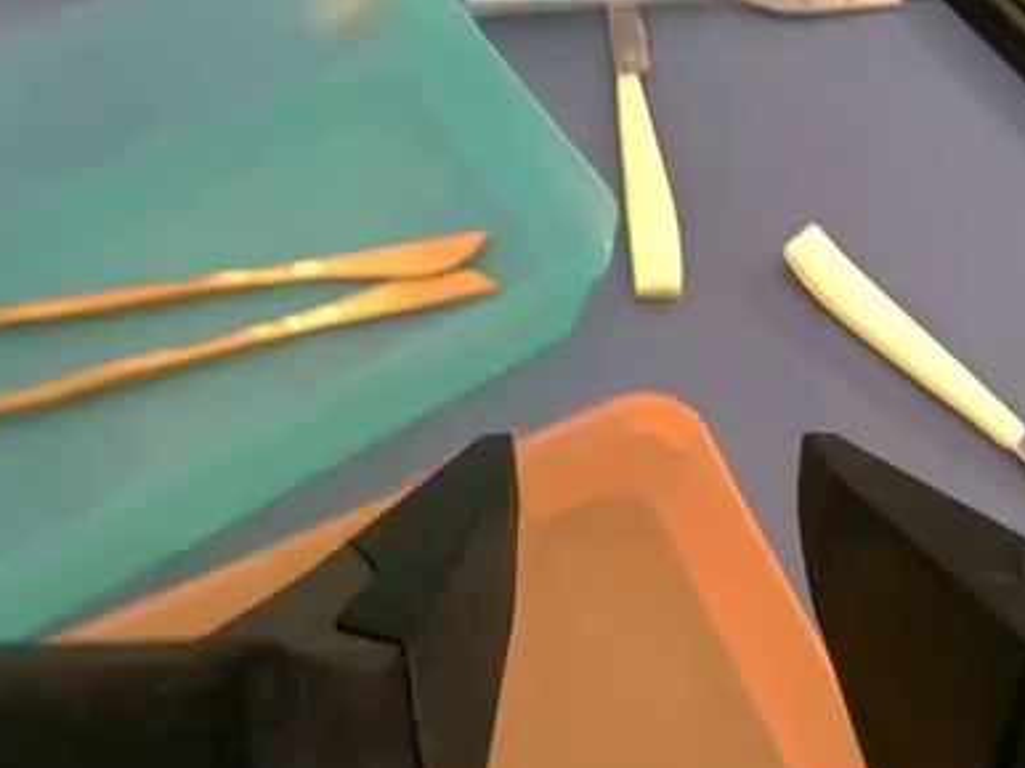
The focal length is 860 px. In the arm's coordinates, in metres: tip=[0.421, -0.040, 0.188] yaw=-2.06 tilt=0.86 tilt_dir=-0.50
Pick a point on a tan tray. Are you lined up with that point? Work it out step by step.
Tan tray: at (673, 721)
Spot straight below the gripper: (604, 688)
Error right in the image: about 0.021 m
Error up in the image: about -0.009 m
Image right, in the arm's axes = (cos(yaw), sin(yaw)) = (cos(-2.06), sin(-2.06)) = (-0.470, -0.883)
Image up, in the arm's axes = (-sin(yaw), cos(yaw)) = (0.883, -0.470)
Move = error right * image right + error up * image up = 0.021 * (-0.470, -0.883) + (-0.009) * (0.883, -0.470) = (-0.018, -0.014) m
Target = tip + move = (0.421, -0.040) + (-0.018, -0.014) = (0.403, -0.054) m
Distance to move = sqrt((-0.018)^2 + (-0.014)^2) = 0.023 m
Lined up (within 0.02 m)? 0.023 >= 0.02, so no
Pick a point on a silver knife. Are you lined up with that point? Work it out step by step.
Silver knife: at (651, 211)
Spot straight below the gripper: (604, 688)
Error right in the image: about 0.020 m
Error up in the image: about 0.179 m
Image right, in the arm's axes = (cos(yaw), sin(yaw)) = (cos(-2.06), sin(-2.06)) = (-0.470, -0.883)
Image up, in the arm's axes = (-sin(yaw), cos(yaw)) = (0.883, -0.470)
Move = error right * image right + error up * image up = 0.020 * (-0.470, -0.883) + 0.179 * (0.883, -0.470) = (0.149, -0.102) m
Target = tip + move = (0.421, -0.040) + (0.149, -0.102) = (0.570, -0.142) m
Distance to move = sqrt(0.149^2 + (-0.102)^2) = 0.181 m
Lined up (within 0.02 m)? 0.181 >= 0.02, so no
